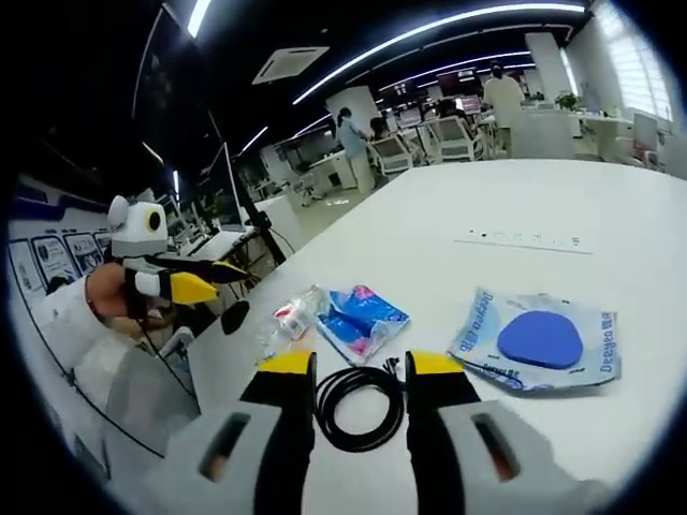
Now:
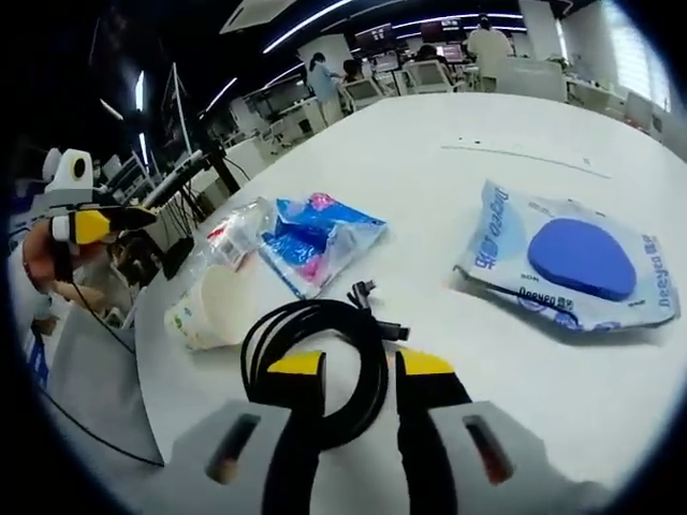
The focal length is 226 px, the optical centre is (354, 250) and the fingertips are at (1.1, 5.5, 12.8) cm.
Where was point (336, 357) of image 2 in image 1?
[372, 401]
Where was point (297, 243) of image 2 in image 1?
[347, 326]
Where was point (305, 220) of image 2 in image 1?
[352, 311]
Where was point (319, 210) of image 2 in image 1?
[361, 300]
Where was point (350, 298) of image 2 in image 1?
[384, 367]
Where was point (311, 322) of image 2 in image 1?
[357, 381]
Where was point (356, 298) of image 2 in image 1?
[388, 368]
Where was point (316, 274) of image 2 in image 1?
[363, 350]
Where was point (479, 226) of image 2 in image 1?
[465, 325]
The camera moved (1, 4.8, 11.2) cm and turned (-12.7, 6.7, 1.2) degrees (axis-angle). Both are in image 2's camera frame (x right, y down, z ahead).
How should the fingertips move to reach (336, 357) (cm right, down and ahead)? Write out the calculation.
Same point in image 1: (372, 401)
Lens distortion: too large to triangulate
Estimated depth ≈ 14.3 cm
Right of the camera ≈ -1.3 cm
Down from the camera ≈ 7.4 cm
From the fingertips = (right, down, depth) - fingertips = (-1.3, 7.4, 14.3) - (1.1, 5.5, 12.8) = (-2.4, 1.9, 1.5) cm
Would the fingertips close on that exact spot? no
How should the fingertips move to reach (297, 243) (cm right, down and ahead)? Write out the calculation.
Same point in image 1: (347, 326)
Lens distortion: too large to triangulate
Estimated depth ≈ 23.3 cm
Right of the camera = (x - centre x) × depth / focal length = (297 - 354) × 23.3 / 226 = -5.9 cm
Down from the camera = (y - centre y) × depth / focal length = (243 - 250) × 23.3 / 226 = -0.7 cm
From the fingertips = (right, down, depth) - fingertips = (-5.9, -0.7, 23.3) - (1.1, 5.5, 12.8) = (-7.0, -6.2, 10.5) cm
Would the fingertips close on that exact spot? no
